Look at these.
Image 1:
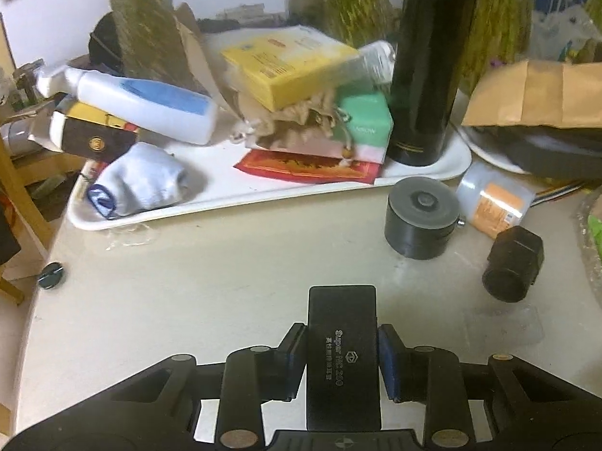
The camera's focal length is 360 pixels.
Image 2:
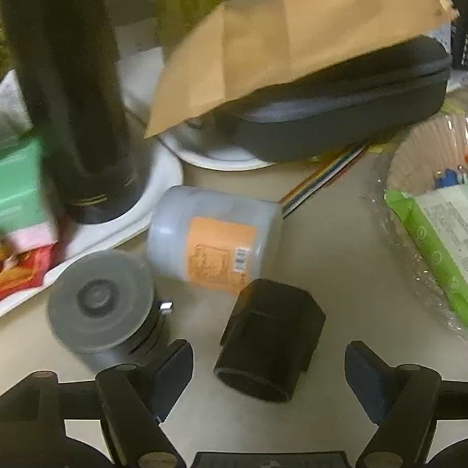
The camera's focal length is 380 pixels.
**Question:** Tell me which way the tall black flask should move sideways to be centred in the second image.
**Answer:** Right.

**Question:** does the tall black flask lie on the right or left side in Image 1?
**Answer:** Right.

